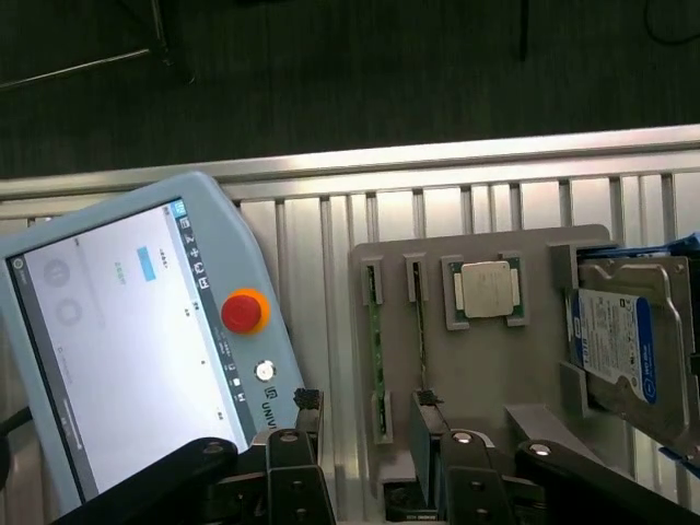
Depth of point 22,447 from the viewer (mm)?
about 402 mm
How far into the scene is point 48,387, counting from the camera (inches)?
about 14.2 in
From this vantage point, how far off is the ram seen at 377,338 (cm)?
about 35.0 cm
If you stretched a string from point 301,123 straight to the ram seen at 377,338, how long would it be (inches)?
about 39.8 in
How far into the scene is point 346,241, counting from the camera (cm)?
about 37.0 cm
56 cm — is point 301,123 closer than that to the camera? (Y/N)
N
